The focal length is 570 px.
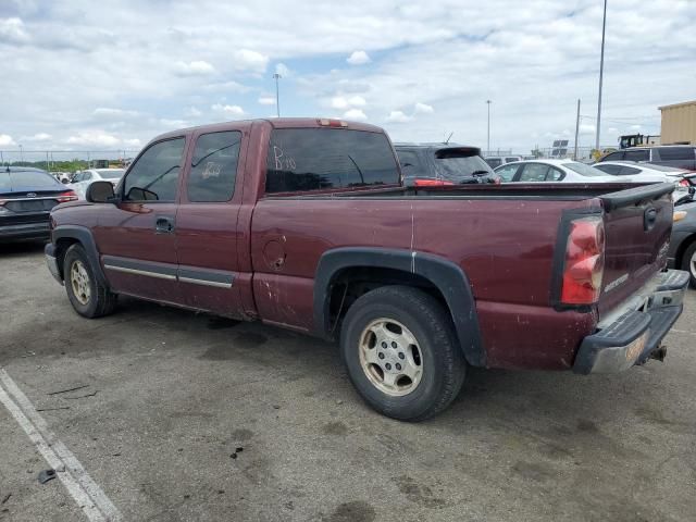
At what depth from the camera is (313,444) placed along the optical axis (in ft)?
10.4

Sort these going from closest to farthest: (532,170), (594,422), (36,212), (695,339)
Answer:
(594,422) → (695,339) → (36,212) → (532,170)

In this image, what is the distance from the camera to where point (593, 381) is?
3951 mm

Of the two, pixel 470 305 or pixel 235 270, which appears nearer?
pixel 470 305

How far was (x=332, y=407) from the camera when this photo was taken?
3.63 metres

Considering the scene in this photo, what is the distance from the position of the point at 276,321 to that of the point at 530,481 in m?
1.93

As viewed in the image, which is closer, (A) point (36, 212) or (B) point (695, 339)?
(B) point (695, 339)

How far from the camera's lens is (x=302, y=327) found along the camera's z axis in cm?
379

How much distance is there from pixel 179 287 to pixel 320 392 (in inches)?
57.9

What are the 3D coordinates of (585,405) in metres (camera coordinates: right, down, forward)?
(1.51, 0.91, 3.59)

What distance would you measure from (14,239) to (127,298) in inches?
175

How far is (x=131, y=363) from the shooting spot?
4.49 meters

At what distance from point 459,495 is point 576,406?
1.31 metres

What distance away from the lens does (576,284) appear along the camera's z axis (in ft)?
8.54

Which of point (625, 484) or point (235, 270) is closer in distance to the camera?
point (625, 484)

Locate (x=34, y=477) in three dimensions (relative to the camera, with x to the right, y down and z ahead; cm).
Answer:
(-160, 111, 289)

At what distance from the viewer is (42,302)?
21.7 feet

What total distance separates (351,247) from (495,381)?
156 cm

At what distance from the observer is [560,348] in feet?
8.96

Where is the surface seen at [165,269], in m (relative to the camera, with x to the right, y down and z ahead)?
(-1.46, 0.07, 4.54)

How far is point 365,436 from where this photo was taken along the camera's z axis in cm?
324

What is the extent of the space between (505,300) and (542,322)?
0.66 ft

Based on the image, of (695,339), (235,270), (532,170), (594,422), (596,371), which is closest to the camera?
(596,371)
